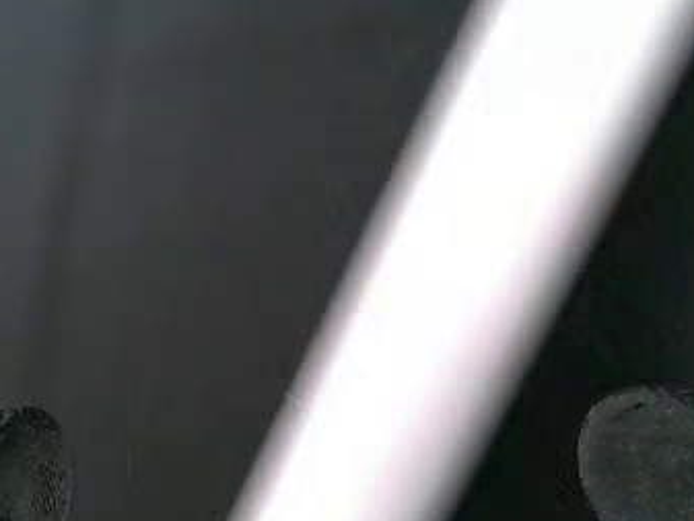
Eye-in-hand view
1. Distance of point (622, 427) from the lens, in inches? Just the number.
3.5
2. Distance of point (680, 509) from the lens, in inches? Just the number.
3.3
3. Distance of point (13, 517) from the lens, in inches? Just the number.
2.9
4. Distance of point (678, 519) from the lens, in inches? Just the number.
3.3
5. How far does point (13, 517) sit from point (680, 509), in inches? Just the number.
2.5
